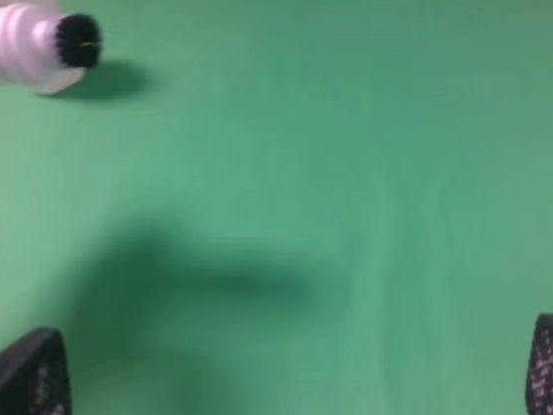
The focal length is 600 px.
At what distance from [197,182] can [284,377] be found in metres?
0.18

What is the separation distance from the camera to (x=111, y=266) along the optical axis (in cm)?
43.5

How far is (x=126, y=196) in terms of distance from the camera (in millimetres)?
478

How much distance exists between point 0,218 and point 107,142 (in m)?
0.10

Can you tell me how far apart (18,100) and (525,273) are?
1.498ft

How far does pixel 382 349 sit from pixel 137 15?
44.1cm

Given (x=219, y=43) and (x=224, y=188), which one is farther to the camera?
(x=219, y=43)

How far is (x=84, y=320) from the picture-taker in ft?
1.34

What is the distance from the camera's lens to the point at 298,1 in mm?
628

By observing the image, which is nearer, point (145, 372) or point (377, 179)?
point (145, 372)

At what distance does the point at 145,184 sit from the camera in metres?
0.48

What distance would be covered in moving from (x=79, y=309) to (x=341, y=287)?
179 mm

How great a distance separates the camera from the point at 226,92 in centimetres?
54.8

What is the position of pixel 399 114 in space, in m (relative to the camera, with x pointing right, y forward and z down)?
(0.105, 0.515, -0.080)

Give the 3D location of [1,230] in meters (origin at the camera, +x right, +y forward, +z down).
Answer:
(-0.209, 0.461, 0.018)

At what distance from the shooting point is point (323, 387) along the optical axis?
36.9 centimetres

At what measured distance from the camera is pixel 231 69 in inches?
22.33

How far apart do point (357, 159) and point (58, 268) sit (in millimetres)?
243

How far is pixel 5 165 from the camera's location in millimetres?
506

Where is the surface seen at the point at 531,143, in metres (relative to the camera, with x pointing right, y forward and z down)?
(0.203, 0.483, -0.051)

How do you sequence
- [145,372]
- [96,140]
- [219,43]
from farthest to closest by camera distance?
[219,43], [96,140], [145,372]

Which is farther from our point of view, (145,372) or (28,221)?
(28,221)

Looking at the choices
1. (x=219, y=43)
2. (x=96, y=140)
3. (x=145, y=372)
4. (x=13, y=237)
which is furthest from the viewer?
(x=219, y=43)
